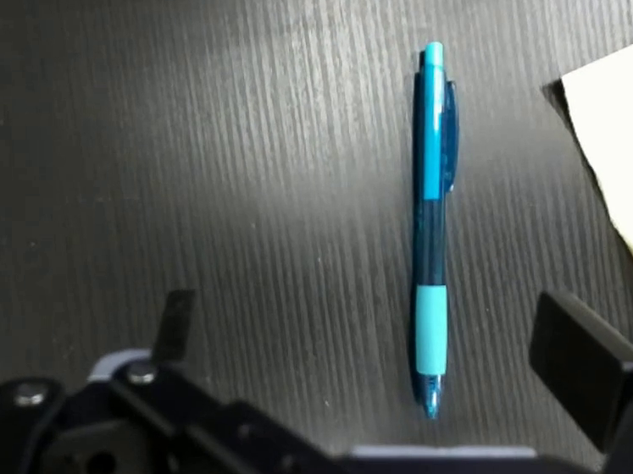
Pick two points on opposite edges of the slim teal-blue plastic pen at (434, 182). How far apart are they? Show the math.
Real size ≈ 13.8 cm
Endpoints: (430, 417), (437, 42)
Apparent size = √((437 − 430)² + (417 − 42)²) = 375 px
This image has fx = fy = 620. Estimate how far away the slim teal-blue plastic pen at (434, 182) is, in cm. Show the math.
Distance = focal length × real size ÷ apparent size = 620 × 13.8 ÷ 375 = 22.8 cm
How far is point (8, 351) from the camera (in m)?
0.219
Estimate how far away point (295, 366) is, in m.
0.228
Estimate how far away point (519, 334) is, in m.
0.235
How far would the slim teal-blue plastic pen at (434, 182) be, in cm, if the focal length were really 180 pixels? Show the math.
Distance = focal length × real size ÷ apparent size = 180 × 13.8 ÷ 375 = 6.6 cm
